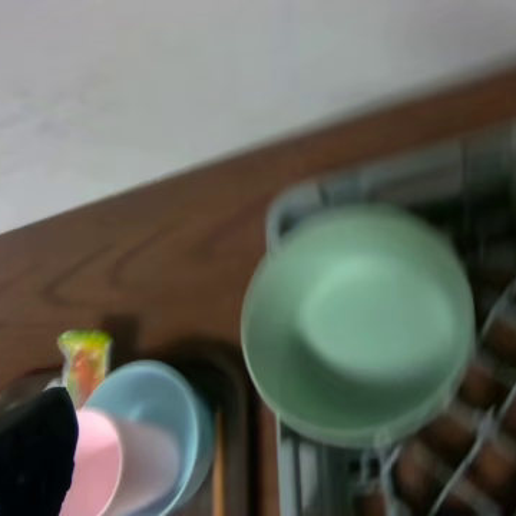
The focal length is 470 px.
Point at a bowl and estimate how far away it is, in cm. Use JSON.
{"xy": [359, 308], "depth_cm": 28.0}
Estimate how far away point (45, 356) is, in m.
0.490
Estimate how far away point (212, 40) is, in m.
0.373
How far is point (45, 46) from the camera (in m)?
0.367
